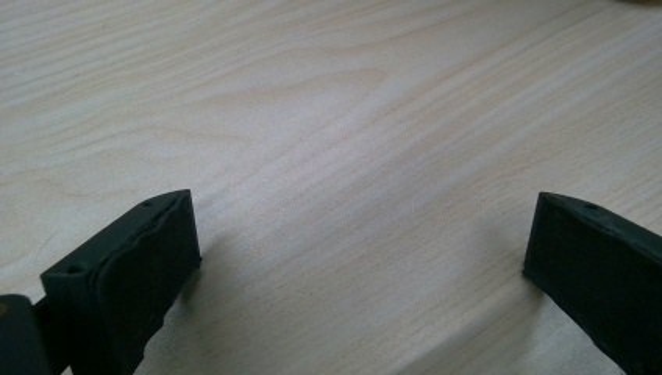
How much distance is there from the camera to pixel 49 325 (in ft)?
0.176

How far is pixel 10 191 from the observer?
10.9cm

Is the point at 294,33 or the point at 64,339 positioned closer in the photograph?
the point at 64,339

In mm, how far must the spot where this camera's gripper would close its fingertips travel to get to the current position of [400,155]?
23

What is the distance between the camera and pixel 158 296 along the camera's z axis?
0.069 meters

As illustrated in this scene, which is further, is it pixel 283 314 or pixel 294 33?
pixel 294 33

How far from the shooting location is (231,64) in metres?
0.132

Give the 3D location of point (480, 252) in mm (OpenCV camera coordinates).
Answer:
(45, 19, 102)

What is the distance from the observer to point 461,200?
10.9 cm

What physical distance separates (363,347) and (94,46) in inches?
5.98

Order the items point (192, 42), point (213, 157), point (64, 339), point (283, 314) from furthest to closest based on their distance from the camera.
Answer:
point (192, 42), point (213, 157), point (283, 314), point (64, 339)

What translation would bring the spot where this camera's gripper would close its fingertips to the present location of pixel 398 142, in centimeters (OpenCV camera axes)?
(1.4, -2.3, 0.4)

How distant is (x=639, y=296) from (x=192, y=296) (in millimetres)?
102

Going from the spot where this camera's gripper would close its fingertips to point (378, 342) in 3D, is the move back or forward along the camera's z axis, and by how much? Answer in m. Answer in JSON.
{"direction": "back", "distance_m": 0.022}

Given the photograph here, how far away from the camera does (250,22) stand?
142mm

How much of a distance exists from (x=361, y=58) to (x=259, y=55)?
0.132 ft

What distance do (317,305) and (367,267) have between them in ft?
0.059

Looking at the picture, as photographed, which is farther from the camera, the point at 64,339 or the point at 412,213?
the point at 412,213

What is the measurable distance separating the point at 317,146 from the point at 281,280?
0.046 meters

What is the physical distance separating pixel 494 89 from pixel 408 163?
48 mm

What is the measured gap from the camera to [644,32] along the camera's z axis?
0.142m

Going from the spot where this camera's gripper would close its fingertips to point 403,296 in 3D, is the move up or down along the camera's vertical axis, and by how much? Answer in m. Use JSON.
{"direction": "down", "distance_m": 0.023}

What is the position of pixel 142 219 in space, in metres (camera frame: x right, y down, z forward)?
(-0.039, 0.007, 0.069)

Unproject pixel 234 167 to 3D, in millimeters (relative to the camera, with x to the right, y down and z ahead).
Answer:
(-32, -7, 113)

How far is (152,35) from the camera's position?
0.139 metres

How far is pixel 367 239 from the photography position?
0.339ft

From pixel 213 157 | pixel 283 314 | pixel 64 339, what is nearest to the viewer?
pixel 64 339
